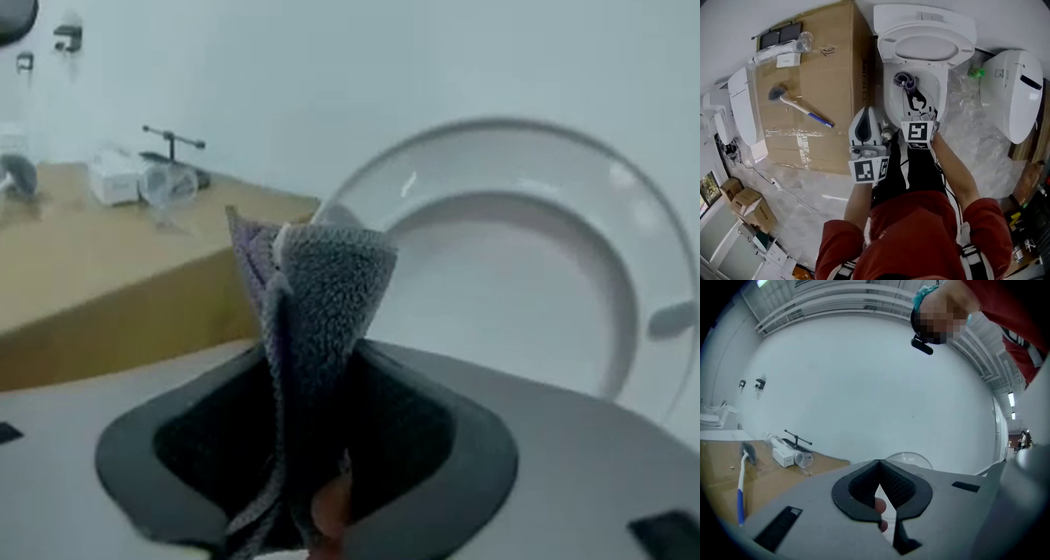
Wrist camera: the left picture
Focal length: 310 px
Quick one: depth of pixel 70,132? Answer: 92 cm
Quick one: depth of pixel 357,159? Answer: 48 cm
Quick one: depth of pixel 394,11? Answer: 35 cm
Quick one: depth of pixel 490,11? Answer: 30 cm
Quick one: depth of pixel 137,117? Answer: 69 cm
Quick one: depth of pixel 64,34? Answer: 71 cm
